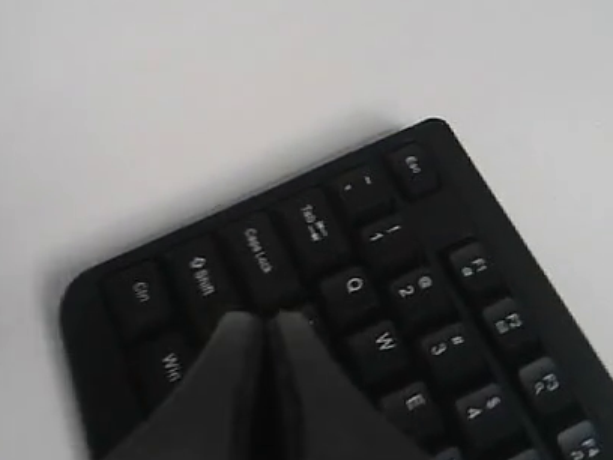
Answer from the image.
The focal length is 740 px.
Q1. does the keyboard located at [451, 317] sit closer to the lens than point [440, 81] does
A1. yes

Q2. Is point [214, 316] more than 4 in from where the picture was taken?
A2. yes

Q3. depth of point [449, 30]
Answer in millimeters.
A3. 289 mm or so.

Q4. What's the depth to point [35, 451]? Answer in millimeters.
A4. It's 221 mm away.

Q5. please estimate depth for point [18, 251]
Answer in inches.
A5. Somewhere near 9.6 in.

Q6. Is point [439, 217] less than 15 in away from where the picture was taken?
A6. yes

